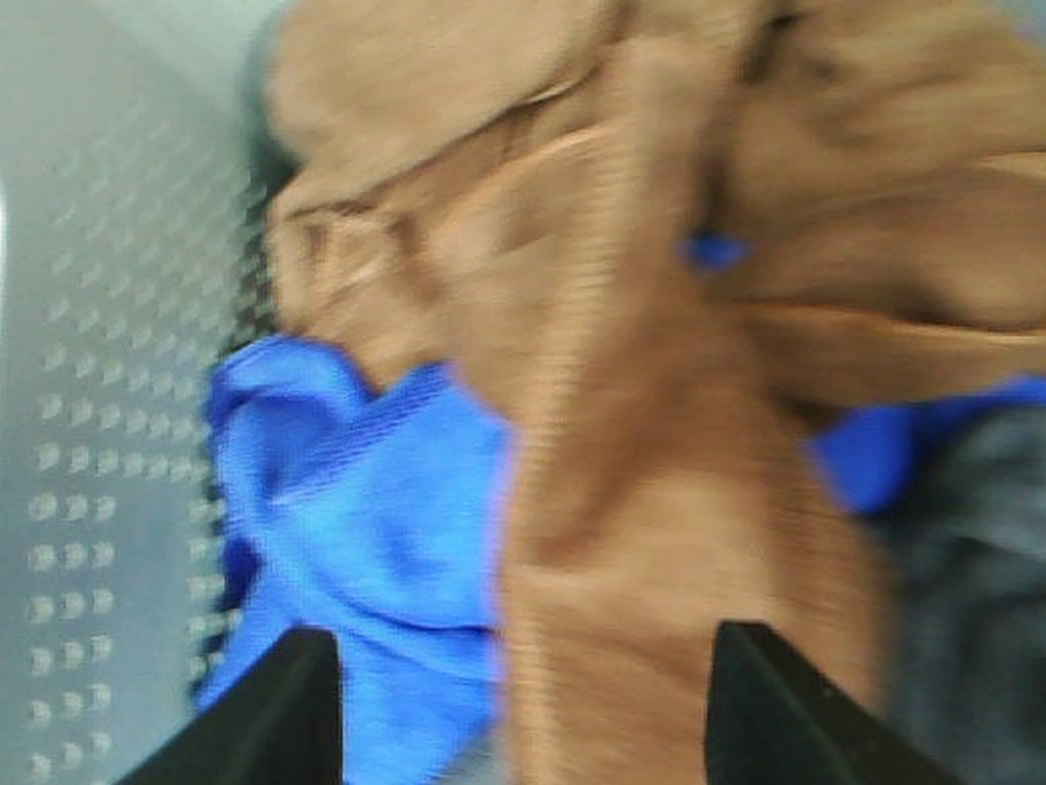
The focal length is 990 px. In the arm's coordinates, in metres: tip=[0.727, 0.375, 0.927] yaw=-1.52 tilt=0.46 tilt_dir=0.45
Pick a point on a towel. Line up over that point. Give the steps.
Towel: at (684, 503)
Spot straight below the gripper: (585, 616)
Offset right in the picture ≈ 0.019 m
Offset up in the picture ≈ 0.023 m
Picture right, in the arm's axes = (cos(yaw), sin(yaw)) = (cos(-1.52), sin(-1.52)) = (0.051, -0.999)
Picture up, in the arm's axes = (-sin(yaw), cos(yaw)) = (0.999, 0.051)
Move = offset right × picture right + offset up × picture up = 0.019 × (0.051, -0.999) + 0.023 × (0.999, 0.051) = (0.024, -0.018) m
Target = tip + move = (0.727, 0.375) + (0.024, -0.018) = (0.751, 0.357) m
Distance to move = √(0.024² + (-0.018)²) = 0.030 m
Lined up before the move (within 0.02 m)? 0.030 ≥ 0.02, so no
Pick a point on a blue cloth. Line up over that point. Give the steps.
Blue cloth: at (353, 523)
Spot straight below the gripper: (585, 616)
Offset right in the picture ≈ -0.061 m
Offset up in the picture ≈ 0.016 m
Picture right, in the arm's axes = (cos(yaw), sin(yaw)) = (cos(-1.52), sin(-1.52)) = (0.051, -0.999)
Picture up, in the arm's axes = (-sin(yaw), cos(yaw)) = (0.999, 0.051)
Move = offset right × picture right + offset up × picture up = -0.061 × (0.051, -0.999) + 0.016 × (0.999, 0.051) = (0.013, 0.062) m
Target = tip + move = (0.727, 0.375) + (0.013, 0.062) = (0.740, 0.437) m
Distance to move = √(0.013² + 0.062²) = 0.063 m
Lined up before the move (within 0.02 m)? 0.063 ≥ 0.02, so no
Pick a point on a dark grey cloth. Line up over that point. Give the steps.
Dark grey cloth: at (1044, 639)
Spot straight below the gripper: (585, 616)
Offset right in the picture ≈ 0.100 m
Offset up in the picture ≈ -0.007 m
Picture right, in the arm's axes = (cos(yaw), sin(yaw)) = (cos(-1.52), sin(-1.52)) = (0.051, -0.999)
Picture up, in the arm's axes = (-sin(yaw), cos(yaw)) = (0.999, 0.051)
Move = offset right × picture right + offset up × picture up = 0.100 × (0.051, -0.999) + (-0.007) × (0.999, 0.051) = (-0.002, -0.100) m
Target = tip + move = (0.727, 0.375) + (-0.002, -0.100) = (0.725, 0.275) m
Distance to move = √((-0.002)² + (-0.100)²) = 0.100 m
Lined up before the move (within 0.02 m)? 0.100 ≥ 0.02, so no
